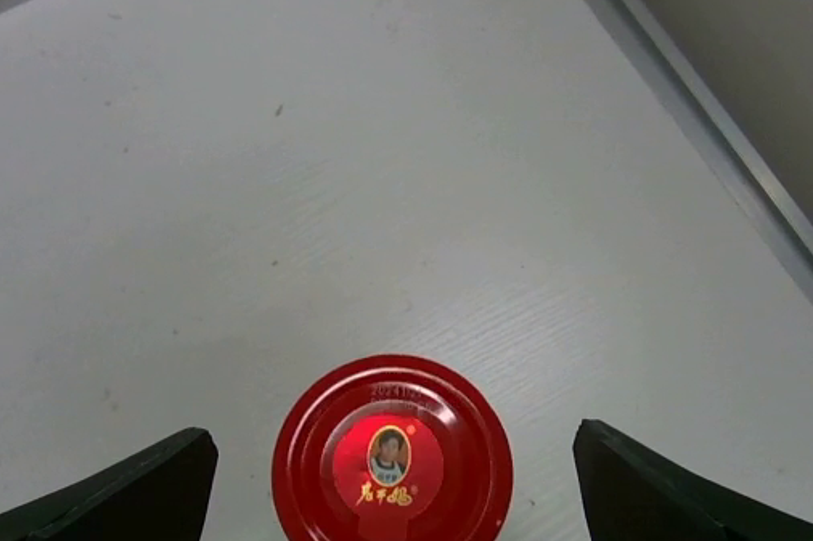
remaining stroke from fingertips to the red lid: 0.6 centimeters
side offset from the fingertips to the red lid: 0.1 centimeters to the left
